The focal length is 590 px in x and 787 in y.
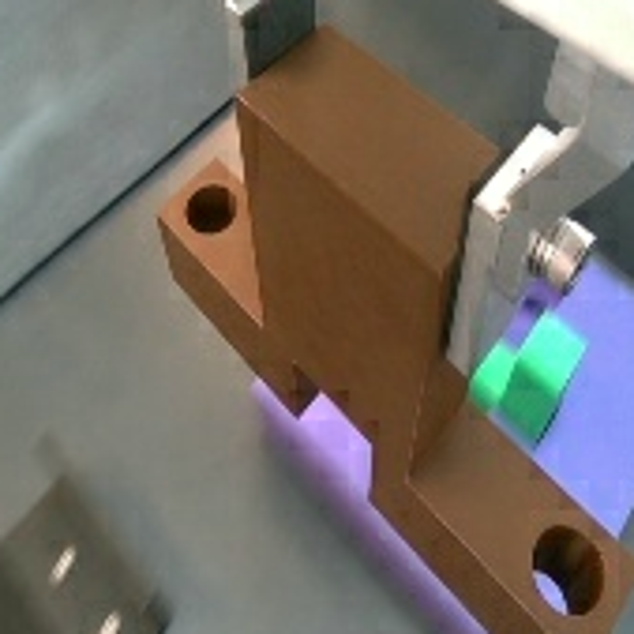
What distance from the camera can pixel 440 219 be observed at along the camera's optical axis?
11.9 centimetres

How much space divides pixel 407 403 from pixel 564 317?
0.321m

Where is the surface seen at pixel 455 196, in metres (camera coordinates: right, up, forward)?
(0.029, 0.019, 0.122)

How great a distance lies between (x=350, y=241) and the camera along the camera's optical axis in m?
0.130

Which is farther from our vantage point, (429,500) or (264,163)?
(429,500)

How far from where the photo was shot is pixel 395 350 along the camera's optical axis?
137 mm

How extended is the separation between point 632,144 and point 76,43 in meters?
0.537

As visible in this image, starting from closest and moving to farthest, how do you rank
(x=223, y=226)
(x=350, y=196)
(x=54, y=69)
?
(x=350, y=196) → (x=223, y=226) → (x=54, y=69)

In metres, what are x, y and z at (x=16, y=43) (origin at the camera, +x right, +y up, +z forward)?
(-0.252, 0.172, 0.507)

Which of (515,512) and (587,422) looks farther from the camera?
(587,422)

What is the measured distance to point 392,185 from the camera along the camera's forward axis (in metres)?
0.125

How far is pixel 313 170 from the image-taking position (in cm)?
12.9

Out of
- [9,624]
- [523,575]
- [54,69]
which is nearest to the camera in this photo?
[523,575]

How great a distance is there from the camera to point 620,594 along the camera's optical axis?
0.155 m

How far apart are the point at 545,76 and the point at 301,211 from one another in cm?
42.5

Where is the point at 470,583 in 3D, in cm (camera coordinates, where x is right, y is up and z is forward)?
(4.6, -5.9, 16.9)

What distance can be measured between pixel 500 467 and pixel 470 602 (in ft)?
0.108

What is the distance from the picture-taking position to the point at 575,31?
0.070 meters

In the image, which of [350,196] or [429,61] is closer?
[350,196]

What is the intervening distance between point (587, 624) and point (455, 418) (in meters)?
0.056

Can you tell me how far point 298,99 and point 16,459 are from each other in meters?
0.393

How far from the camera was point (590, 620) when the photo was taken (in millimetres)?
152

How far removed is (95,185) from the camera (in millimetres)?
539
